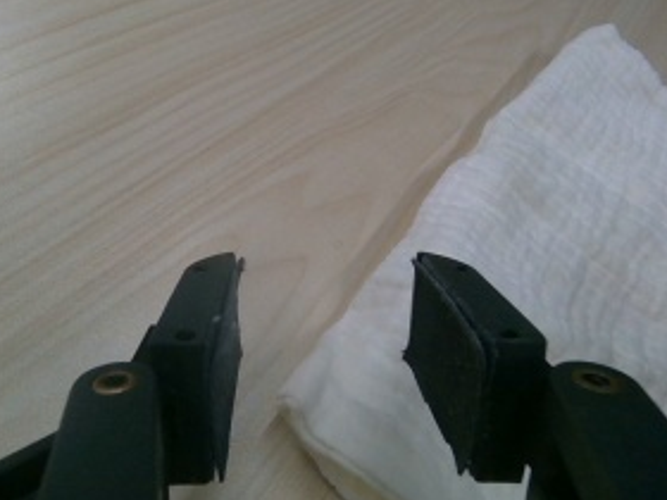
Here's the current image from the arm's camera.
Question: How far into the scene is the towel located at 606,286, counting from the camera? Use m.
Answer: Around 0.202 metres.

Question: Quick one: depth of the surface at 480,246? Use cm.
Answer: Around 18.0 centimetres.

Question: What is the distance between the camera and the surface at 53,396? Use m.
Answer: Around 0.121 metres.

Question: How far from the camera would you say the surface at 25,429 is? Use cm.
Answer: Around 11.5 centimetres.

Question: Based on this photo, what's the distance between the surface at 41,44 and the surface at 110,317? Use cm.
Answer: Around 11.9 centimetres.

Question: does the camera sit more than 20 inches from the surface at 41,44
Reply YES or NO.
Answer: NO.

